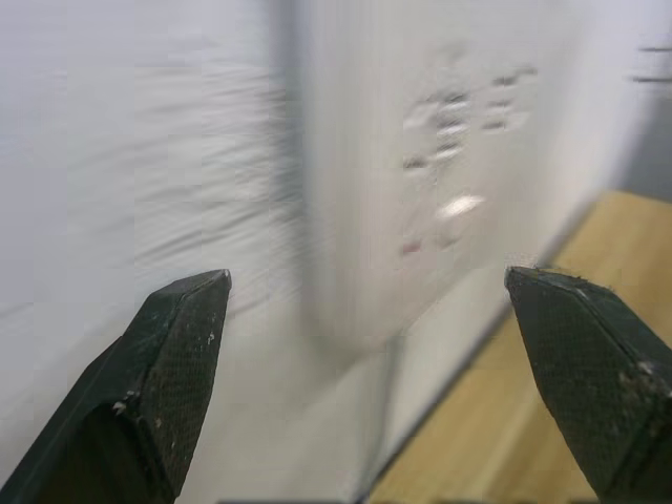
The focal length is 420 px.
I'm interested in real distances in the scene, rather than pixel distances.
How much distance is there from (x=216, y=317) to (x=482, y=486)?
22.0 cm

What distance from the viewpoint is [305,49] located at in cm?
9.6

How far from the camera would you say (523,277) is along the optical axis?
9.7 cm

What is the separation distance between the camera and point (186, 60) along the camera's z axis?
81 millimetres

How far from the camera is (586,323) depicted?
7.0cm

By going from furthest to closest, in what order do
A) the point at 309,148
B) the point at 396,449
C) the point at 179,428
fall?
the point at 396,449
the point at 309,148
the point at 179,428

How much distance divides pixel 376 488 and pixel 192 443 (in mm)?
211

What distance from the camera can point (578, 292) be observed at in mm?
77

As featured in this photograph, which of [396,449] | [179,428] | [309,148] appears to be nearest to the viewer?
[179,428]

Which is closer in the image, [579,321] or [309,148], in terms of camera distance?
[579,321]

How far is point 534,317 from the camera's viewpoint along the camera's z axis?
0.088m

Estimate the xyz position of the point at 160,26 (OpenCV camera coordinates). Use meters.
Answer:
(-0.032, -0.041, 0.076)

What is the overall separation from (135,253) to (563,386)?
0.091 meters

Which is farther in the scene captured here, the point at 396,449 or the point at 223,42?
the point at 396,449

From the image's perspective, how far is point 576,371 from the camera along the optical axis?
7.3 cm

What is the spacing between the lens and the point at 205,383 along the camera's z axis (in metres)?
0.083

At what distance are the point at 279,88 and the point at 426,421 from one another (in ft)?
0.819

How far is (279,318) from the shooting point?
12.3 centimetres

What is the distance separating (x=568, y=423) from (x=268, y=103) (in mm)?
91

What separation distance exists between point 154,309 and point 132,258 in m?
0.020

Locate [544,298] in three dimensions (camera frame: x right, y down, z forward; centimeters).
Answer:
(4.4, 1.0, 8.5)

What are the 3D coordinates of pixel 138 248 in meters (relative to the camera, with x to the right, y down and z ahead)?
(-0.042, 0.000, 0.090)

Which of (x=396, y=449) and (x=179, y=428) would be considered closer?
(x=179, y=428)
